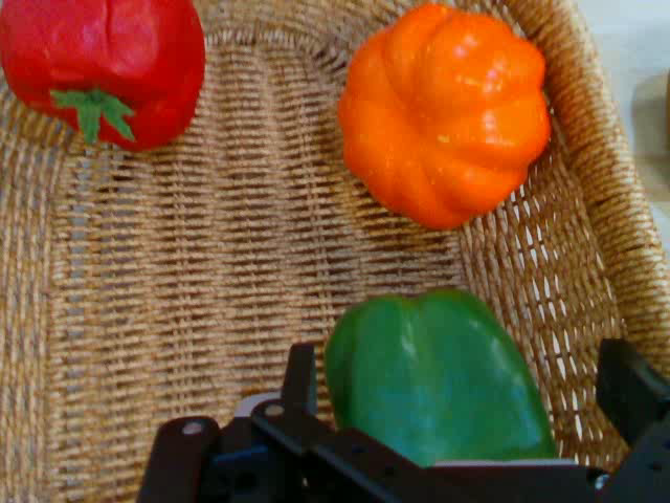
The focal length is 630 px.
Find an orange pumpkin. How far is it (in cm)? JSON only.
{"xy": [445, 125], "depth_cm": 22.2}
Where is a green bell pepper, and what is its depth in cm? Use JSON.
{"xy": [426, 374], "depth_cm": 19.1}
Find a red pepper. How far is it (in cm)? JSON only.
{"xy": [115, 67], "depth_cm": 22.9}
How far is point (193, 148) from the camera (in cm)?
29.0
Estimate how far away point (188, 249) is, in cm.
27.2
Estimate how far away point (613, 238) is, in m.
0.21
